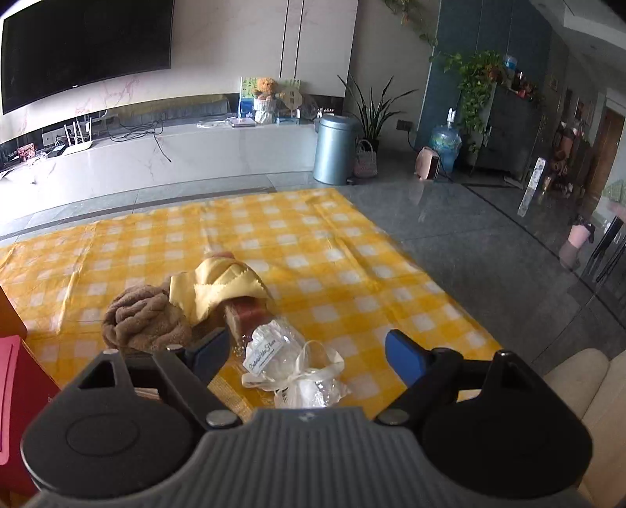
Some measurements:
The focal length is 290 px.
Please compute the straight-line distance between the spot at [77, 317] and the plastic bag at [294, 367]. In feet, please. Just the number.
1.0
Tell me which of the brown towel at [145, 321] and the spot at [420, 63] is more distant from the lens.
spot at [420, 63]
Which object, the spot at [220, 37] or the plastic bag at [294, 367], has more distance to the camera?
spot at [220, 37]
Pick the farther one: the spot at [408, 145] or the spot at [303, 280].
spot at [408, 145]
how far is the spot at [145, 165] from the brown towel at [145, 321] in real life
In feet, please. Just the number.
4.9
